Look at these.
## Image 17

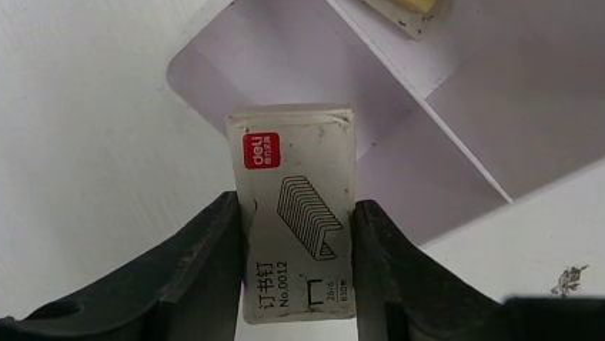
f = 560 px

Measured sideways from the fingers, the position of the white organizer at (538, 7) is 7.2 cm to the right.
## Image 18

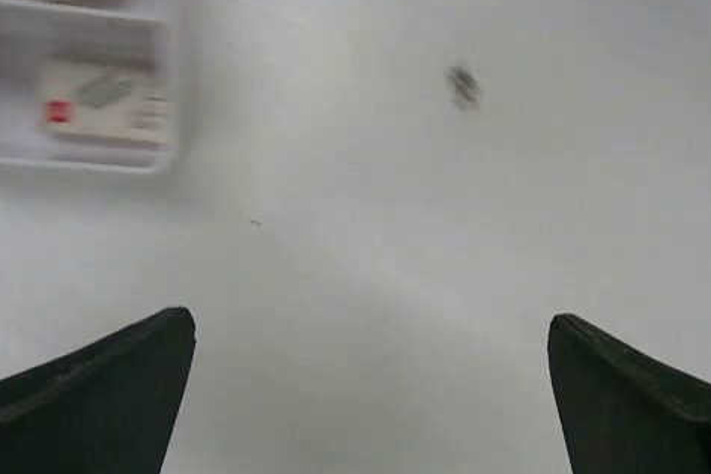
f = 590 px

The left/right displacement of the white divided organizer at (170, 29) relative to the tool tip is 8.9 cm to the left.
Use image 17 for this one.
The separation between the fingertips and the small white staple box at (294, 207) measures 1.5 cm.
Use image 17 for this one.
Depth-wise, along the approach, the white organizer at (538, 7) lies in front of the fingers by 5.7 cm.
